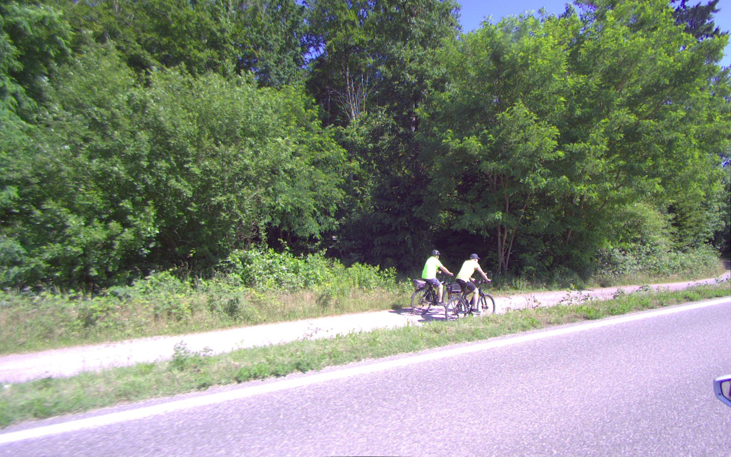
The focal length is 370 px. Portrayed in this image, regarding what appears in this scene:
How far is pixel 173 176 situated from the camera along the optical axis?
1038 centimetres

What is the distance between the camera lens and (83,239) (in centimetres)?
863

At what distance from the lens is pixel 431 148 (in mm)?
15714

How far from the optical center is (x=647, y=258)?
22184 millimetres

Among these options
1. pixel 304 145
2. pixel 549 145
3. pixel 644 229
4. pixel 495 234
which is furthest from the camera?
pixel 644 229

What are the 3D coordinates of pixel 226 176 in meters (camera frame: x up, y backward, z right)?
(1.42, -10.19, -3.86)

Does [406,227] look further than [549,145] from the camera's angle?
Yes

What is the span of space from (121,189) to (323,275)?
22.0ft

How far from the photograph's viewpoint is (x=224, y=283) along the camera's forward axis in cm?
1163

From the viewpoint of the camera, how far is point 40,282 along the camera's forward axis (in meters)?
9.15

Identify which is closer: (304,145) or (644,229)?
(304,145)

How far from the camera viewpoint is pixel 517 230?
17.1 m

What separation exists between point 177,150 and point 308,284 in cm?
553

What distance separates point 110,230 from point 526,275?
1595 centimetres

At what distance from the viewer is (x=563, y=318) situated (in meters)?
6.63

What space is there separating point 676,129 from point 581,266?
6980mm

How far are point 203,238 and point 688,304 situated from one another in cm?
1238

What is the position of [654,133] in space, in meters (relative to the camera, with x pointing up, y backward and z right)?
(3.99, -15.93, 12.17)

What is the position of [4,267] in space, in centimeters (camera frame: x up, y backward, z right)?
(-91, -987, -958)

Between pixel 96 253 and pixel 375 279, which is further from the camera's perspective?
pixel 375 279

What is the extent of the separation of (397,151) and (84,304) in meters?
15.7

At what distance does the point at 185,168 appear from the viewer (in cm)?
1125

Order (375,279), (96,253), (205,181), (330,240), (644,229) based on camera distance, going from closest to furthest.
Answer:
1. (96,253)
2. (205,181)
3. (375,279)
4. (330,240)
5. (644,229)
